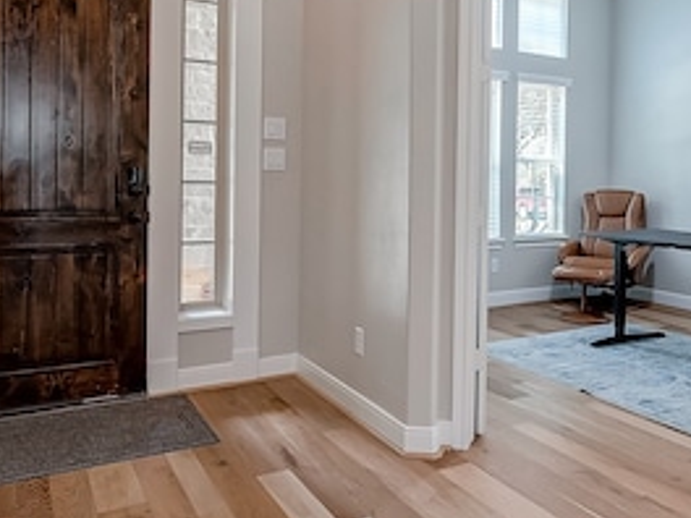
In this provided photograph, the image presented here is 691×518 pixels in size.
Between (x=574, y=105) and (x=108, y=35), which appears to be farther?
(x=574, y=105)

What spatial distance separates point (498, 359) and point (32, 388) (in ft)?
8.47

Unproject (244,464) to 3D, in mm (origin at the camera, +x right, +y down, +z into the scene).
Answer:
(-364, 794, 2897)

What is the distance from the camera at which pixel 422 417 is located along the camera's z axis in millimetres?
2892

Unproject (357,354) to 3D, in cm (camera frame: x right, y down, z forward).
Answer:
(9, 44, 336)

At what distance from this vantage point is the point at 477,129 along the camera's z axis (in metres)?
2.77

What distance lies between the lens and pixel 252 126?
3783 millimetres

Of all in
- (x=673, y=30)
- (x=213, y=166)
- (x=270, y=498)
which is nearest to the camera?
(x=270, y=498)

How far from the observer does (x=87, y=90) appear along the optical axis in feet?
11.5

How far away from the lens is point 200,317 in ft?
12.7

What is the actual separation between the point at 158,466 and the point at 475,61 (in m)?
2.07

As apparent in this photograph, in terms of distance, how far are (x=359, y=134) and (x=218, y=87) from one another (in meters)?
1.01

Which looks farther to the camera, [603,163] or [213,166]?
[603,163]

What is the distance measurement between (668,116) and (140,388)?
5.08m

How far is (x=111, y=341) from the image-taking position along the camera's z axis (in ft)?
12.1

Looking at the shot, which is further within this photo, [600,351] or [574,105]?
[574,105]

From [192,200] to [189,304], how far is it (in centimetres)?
58

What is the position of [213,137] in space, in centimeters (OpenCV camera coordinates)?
(-70, -70, 390)

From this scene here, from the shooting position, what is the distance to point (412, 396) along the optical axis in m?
2.90

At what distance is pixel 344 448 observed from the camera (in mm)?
3002

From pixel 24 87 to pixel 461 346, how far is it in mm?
2368

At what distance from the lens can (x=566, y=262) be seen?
6.00 m

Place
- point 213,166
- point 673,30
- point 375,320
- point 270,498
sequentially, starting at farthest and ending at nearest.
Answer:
1. point 673,30
2. point 213,166
3. point 375,320
4. point 270,498
